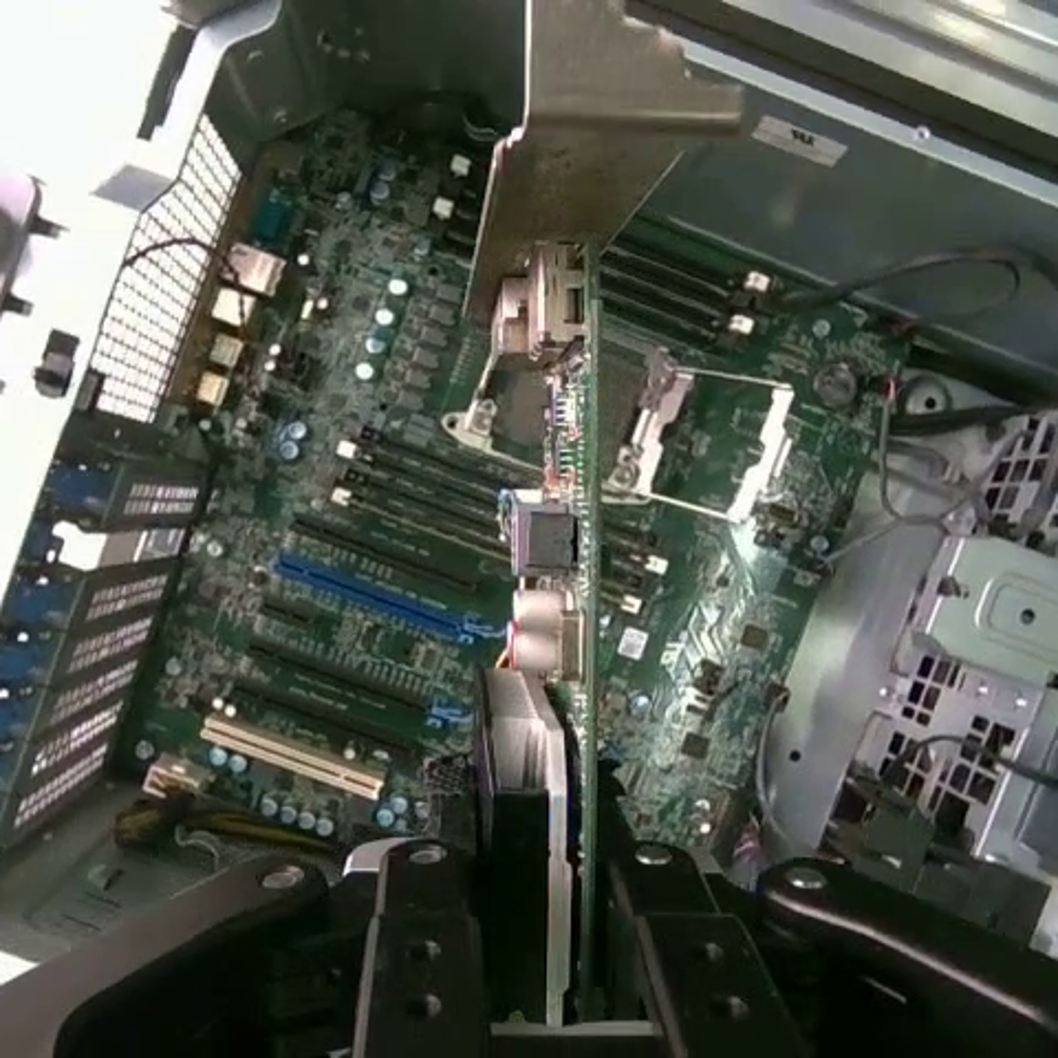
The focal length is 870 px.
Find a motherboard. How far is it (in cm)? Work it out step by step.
Location: (360, 419)
Edge pixels: (179, 417), (799, 635)
Apparent size = √((799 - 179)² + (635 - 417)²) = 657 px
True size ≈ 30.3 cm
Distance from the camera = focal length · true size / apparent size = 870 · 30.3 / 657 = 40.1 cm
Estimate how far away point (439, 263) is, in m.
0.400
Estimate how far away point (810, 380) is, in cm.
40.6
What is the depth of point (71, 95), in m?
0.411
